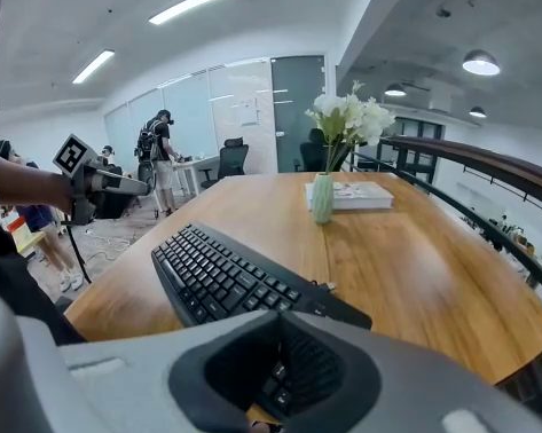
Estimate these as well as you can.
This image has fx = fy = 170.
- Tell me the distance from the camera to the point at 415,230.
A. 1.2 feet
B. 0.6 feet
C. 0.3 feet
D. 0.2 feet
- A
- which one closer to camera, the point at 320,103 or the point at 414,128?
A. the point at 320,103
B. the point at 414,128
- A
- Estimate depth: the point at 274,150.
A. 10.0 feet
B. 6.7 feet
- A
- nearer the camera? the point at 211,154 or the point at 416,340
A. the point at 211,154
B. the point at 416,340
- B
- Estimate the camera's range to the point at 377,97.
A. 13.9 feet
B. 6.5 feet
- A
